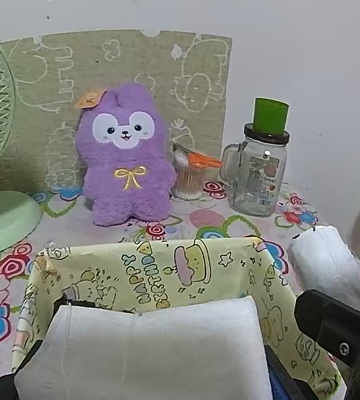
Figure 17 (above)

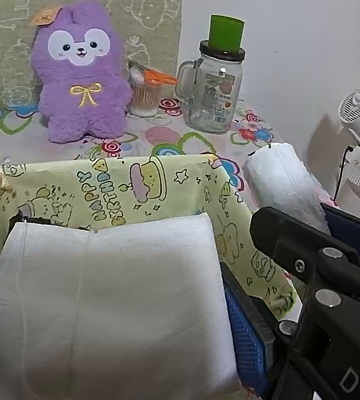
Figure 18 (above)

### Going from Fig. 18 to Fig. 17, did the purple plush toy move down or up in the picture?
down

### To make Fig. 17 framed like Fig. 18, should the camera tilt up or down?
down

